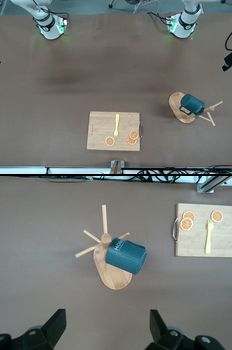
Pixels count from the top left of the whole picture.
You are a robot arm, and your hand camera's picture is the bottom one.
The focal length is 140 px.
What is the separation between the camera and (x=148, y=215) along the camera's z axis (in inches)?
25.21

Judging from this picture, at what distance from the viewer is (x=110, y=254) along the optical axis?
0.387m

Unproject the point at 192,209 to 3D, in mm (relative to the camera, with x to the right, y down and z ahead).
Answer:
(345, -244, 640)

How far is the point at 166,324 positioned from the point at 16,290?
67.8 cm

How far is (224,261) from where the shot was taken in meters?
0.674

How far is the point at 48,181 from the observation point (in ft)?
1.980

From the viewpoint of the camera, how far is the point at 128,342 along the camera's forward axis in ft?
2.095

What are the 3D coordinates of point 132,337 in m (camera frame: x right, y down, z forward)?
(0.074, 0.338, 0.640)

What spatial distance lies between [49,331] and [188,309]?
0.692m

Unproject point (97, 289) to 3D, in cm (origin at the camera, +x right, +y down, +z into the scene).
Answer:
(-8.1, 11.7, 62.5)

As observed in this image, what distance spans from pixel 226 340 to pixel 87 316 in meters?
0.672

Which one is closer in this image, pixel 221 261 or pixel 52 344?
pixel 52 344

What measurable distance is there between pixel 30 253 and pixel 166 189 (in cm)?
66.2

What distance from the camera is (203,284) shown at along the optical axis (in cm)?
66.6

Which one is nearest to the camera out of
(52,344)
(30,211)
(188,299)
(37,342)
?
(37,342)

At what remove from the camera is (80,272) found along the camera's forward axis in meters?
0.618

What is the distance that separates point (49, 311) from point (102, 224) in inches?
17.52

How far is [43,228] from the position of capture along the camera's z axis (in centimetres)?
60.4

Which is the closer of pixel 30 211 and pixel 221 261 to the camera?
pixel 30 211

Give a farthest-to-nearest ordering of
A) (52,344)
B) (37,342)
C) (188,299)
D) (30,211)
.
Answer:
1. (188,299)
2. (30,211)
3. (52,344)
4. (37,342)

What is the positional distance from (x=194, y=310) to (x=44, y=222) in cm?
78.4

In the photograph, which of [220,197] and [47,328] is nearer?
[47,328]

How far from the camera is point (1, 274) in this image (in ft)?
1.937
